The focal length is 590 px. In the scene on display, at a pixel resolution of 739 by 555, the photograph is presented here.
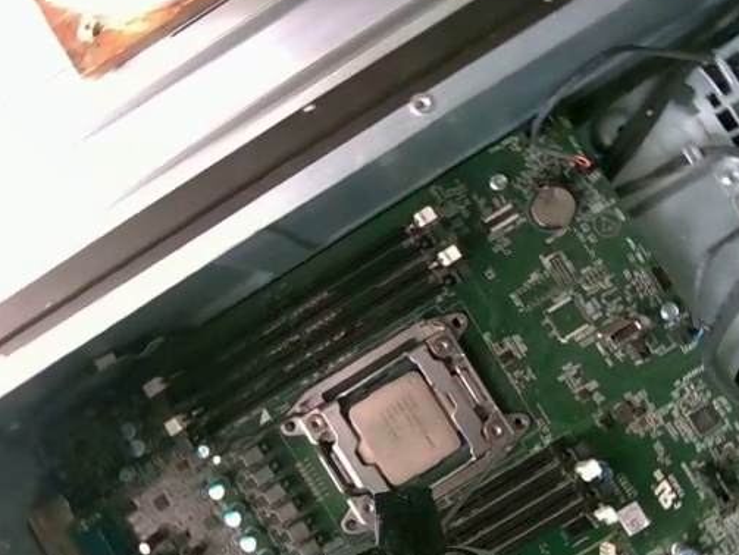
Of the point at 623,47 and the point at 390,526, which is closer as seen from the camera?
the point at 390,526

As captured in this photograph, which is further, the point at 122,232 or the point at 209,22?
the point at 209,22

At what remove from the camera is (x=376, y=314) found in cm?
27.7

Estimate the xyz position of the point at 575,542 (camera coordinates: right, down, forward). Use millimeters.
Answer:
(93, 121, 260)

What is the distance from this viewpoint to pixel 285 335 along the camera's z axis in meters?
0.28

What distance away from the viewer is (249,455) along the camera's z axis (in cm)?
27.3

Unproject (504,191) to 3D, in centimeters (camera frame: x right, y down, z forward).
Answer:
(6.4, -4.1, 27.8)

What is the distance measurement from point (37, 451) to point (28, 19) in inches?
8.97

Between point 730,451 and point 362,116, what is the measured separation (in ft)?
0.82

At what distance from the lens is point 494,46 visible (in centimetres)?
13.0

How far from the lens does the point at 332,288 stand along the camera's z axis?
10.97 inches

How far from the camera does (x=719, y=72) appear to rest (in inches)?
10.27

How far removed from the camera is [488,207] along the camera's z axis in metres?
0.28

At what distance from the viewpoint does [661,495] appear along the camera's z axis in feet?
0.89

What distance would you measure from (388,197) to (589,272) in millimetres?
102

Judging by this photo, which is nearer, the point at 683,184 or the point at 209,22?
the point at 683,184

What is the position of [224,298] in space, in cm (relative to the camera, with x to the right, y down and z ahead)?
(-6.9, 1.0, 27.6)

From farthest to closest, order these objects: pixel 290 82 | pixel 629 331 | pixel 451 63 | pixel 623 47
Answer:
pixel 290 82 → pixel 629 331 → pixel 623 47 → pixel 451 63

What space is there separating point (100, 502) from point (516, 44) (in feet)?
0.91

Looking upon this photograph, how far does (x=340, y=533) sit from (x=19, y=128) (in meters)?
0.27

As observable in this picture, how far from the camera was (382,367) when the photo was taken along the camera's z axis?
271 millimetres

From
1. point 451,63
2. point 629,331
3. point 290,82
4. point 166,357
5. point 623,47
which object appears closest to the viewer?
point 451,63

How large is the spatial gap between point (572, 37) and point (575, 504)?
214 millimetres
